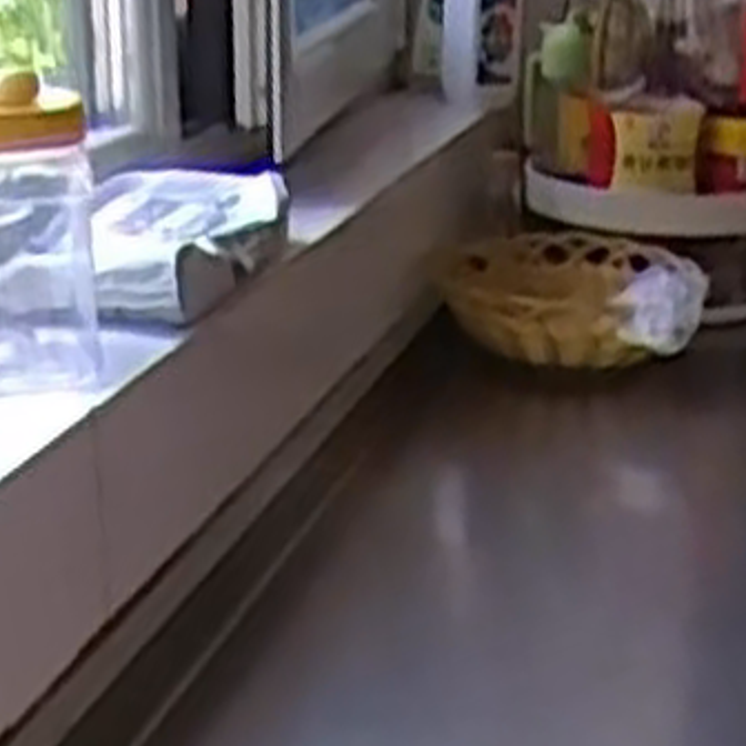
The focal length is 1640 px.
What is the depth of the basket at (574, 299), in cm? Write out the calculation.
Opposite edges: (441, 293), (707, 293)
Physical size: about 23.6 cm
Size in the image = 707 - 441 = 266 px
Depth = focal length * physical size / size in the image = 1640 * 23.6 / 266 = 145.5 cm
